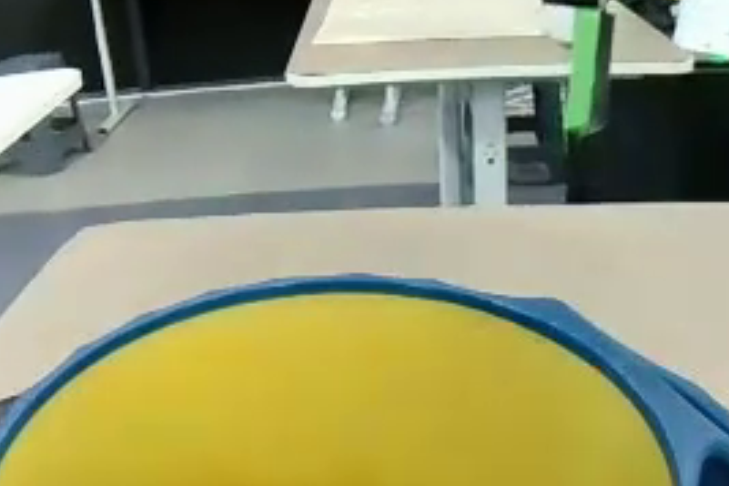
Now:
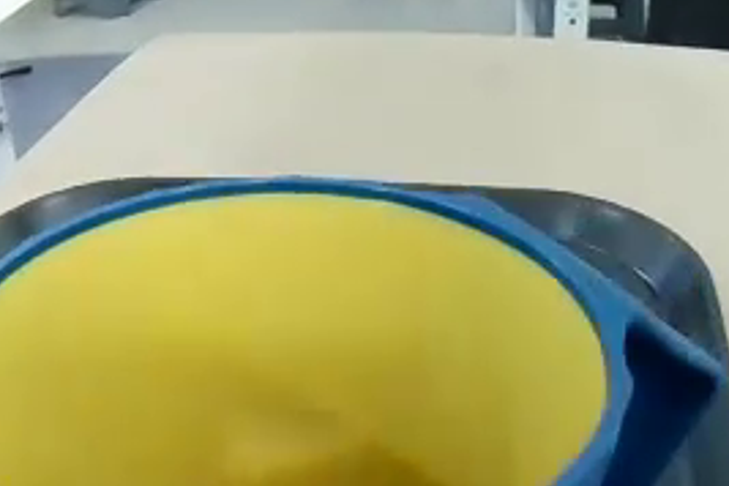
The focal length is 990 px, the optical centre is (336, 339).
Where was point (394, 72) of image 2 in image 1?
[316, 251]
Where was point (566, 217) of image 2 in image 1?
hidden
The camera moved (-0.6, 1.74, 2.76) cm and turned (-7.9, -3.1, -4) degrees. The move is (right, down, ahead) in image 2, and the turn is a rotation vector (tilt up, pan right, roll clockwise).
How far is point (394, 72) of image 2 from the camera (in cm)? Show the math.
Match in image 1: (316, 251)
Lens distortion: too large to triangulate
Estimated depth ≈ 50.4 cm
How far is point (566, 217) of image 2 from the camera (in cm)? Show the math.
Match in image 1: hidden, so can't triangulate
Estimated depth ≈ 34.9 cm
